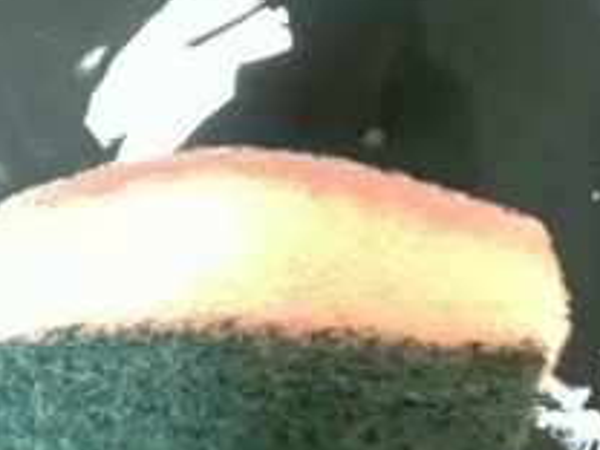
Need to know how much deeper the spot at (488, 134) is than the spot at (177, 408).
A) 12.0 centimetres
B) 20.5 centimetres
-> A)
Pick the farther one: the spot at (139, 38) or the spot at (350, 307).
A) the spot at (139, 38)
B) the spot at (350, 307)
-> A)
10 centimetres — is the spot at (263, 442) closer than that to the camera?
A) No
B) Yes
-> B)
